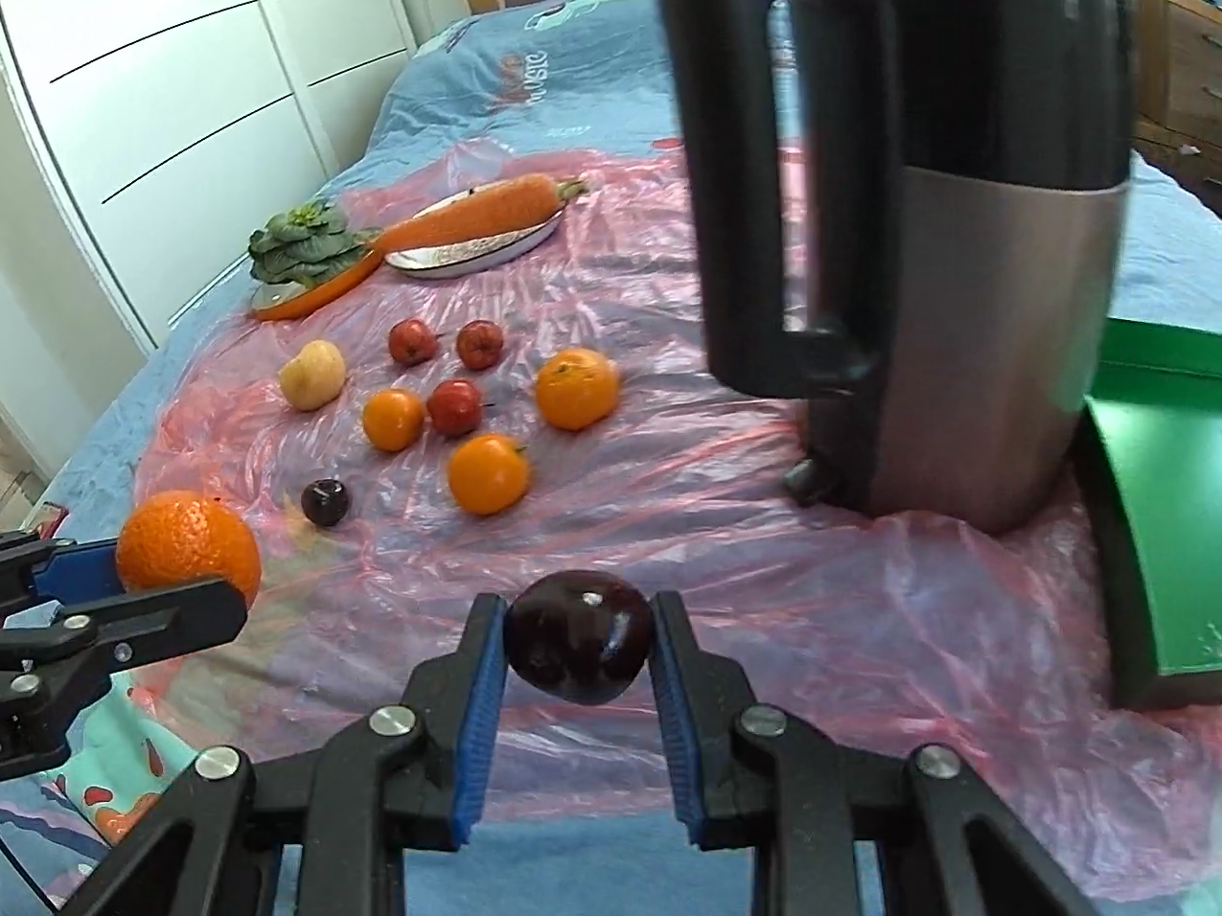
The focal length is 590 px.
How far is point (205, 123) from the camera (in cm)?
96.1
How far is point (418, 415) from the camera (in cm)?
34.4
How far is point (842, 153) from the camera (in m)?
0.147
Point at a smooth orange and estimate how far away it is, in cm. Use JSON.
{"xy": [579, 381], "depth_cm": 30.4}
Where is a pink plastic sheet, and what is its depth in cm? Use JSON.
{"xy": [904, 632], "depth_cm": 17.7}
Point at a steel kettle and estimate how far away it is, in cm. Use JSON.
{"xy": [962, 53], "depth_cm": 10.1}
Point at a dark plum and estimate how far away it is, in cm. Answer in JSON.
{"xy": [579, 636], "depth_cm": 10.4}
